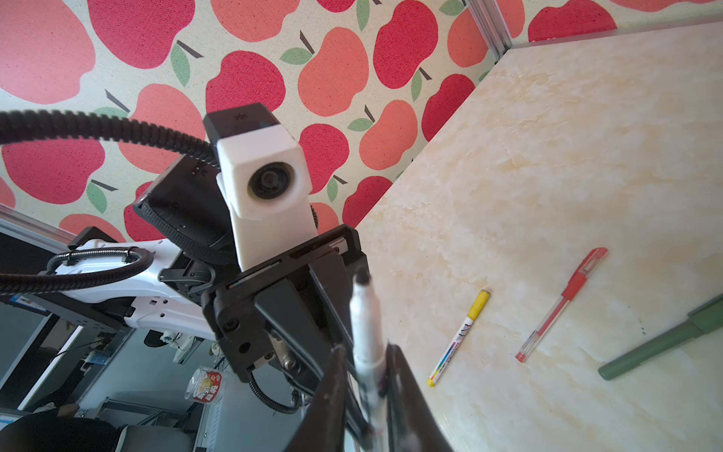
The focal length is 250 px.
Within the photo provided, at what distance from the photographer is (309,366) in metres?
0.10

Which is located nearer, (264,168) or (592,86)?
(264,168)

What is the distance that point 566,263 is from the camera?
305mm

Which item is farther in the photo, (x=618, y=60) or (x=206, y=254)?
(x=618, y=60)

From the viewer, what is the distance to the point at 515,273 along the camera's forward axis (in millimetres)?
341

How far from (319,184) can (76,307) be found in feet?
1.59

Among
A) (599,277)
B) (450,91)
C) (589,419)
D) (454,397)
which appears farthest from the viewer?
(450,91)

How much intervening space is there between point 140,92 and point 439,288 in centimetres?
66.7

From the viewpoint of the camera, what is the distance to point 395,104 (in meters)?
0.66

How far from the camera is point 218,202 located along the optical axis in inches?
6.26

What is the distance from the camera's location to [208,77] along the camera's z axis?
0.52 metres

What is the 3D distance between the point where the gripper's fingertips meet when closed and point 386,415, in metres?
0.02

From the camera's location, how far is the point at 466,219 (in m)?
0.45

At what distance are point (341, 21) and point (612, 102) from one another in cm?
51.4

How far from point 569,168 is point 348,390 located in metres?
0.43

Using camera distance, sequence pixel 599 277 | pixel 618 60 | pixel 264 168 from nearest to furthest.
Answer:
pixel 264 168, pixel 599 277, pixel 618 60

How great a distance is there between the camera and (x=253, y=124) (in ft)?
0.32

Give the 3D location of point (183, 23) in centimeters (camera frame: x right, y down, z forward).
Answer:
(-34.0, -34.4, 47.7)

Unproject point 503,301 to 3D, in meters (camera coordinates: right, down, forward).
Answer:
(0.185, 0.103, 0.333)

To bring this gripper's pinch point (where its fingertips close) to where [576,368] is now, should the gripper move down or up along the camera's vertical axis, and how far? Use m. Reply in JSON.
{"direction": "down", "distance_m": 0.090}

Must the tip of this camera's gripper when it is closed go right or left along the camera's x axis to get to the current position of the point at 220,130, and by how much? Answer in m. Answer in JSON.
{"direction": "left", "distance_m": 0.054}

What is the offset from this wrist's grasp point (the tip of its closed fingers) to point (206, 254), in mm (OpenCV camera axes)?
(-104, -28, 72)

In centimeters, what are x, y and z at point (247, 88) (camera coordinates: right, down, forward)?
(-25.1, -26.3, 54.9)

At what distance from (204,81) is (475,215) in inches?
23.24

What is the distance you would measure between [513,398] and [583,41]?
1.918ft

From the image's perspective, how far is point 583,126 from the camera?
0.38 m
